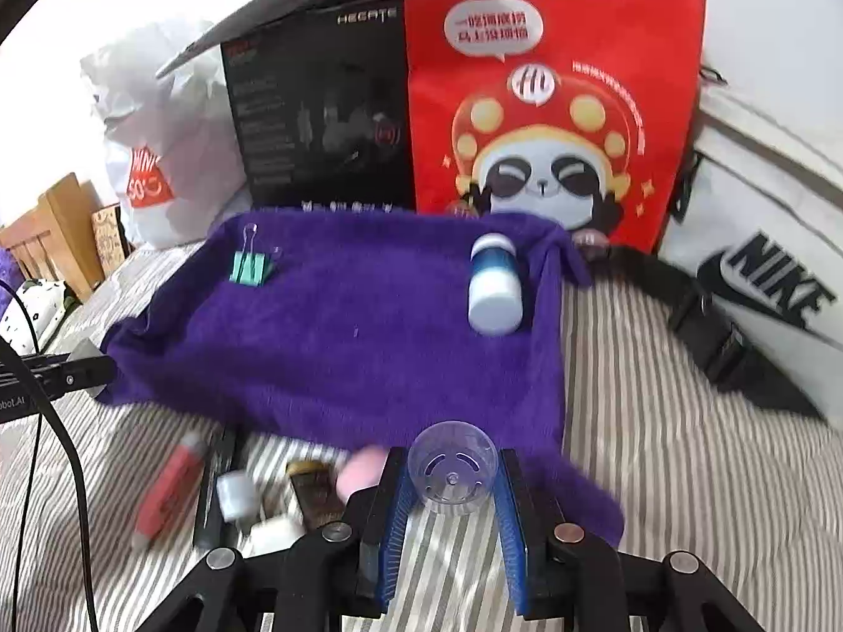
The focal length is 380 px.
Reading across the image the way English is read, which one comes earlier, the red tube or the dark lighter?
the red tube
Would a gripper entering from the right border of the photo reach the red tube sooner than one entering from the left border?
no
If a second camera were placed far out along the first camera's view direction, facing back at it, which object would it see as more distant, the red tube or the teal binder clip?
the red tube
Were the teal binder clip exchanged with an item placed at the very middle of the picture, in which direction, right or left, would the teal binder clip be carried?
right
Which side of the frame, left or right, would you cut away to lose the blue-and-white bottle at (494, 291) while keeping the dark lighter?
right
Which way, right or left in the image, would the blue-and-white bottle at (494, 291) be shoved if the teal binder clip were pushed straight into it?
right
